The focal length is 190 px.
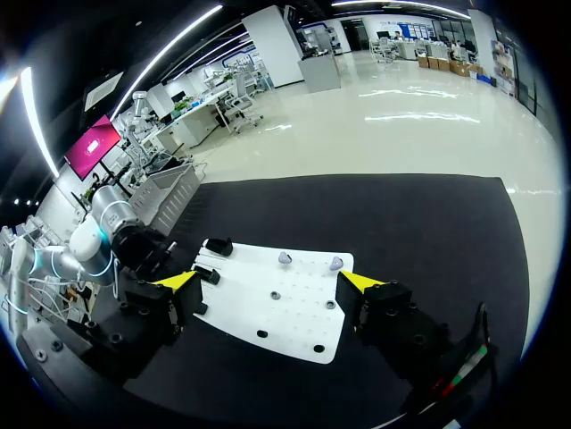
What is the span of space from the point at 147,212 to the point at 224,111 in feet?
10.598

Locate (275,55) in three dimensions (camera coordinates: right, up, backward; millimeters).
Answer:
(7, 3779, -3549)

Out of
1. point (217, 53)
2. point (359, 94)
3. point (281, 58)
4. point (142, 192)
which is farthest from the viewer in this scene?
point (217, 53)

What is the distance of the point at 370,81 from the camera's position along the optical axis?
9.224 ft

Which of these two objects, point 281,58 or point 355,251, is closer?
point 355,251

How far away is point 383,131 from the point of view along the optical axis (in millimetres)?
1657

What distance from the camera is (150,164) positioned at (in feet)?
7.628

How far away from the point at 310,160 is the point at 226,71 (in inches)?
145.01

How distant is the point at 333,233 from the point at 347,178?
0.444 feet

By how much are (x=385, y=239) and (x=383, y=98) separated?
2984 mm

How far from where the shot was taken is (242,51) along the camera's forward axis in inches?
169.83

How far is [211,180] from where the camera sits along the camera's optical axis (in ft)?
7.354

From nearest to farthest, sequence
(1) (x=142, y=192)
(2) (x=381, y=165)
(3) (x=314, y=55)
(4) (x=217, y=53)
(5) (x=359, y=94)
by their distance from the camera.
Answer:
(1) (x=142, y=192) < (2) (x=381, y=165) < (5) (x=359, y=94) < (3) (x=314, y=55) < (4) (x=217, y=53)

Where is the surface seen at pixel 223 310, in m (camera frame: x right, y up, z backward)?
(-0.083, -0.164, -0.264)

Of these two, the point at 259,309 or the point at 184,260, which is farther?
the point at 184,260

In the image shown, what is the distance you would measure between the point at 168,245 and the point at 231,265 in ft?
0.792

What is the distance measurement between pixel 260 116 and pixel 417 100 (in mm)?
2653

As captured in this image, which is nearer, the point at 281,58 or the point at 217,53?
the point at 281,58

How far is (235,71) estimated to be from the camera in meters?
3.572

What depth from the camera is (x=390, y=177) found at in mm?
320

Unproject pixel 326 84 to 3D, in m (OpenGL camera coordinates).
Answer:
(0.989, 2.401, -2.989)

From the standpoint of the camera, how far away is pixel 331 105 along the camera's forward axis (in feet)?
8.184

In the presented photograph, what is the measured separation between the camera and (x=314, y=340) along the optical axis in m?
0.192
